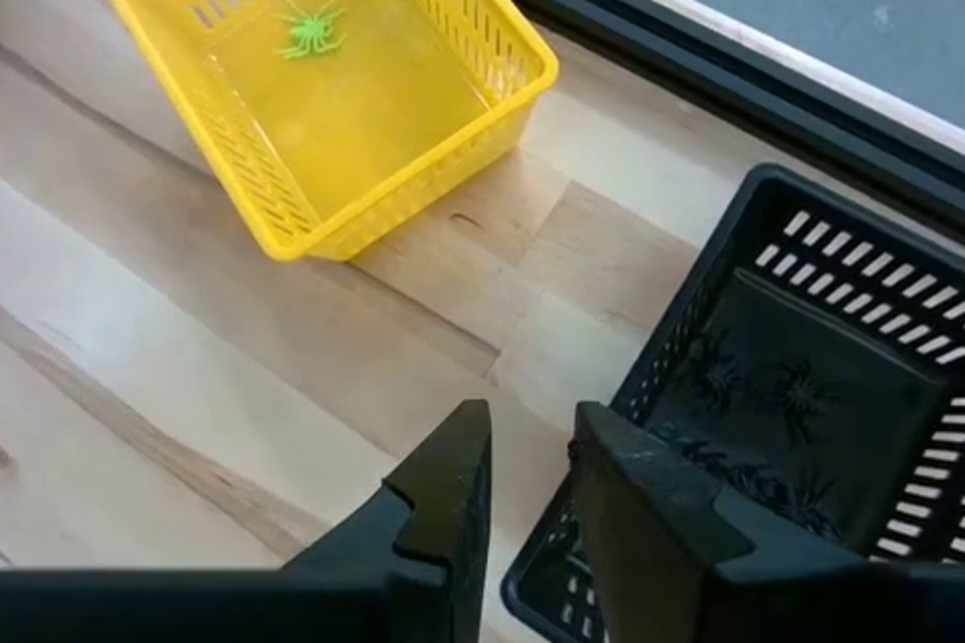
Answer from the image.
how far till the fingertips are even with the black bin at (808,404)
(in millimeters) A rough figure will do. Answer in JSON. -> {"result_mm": 113}
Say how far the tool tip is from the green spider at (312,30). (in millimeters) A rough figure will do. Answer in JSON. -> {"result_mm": 243}
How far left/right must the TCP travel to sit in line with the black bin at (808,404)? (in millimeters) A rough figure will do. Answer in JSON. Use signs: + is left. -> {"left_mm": -106}
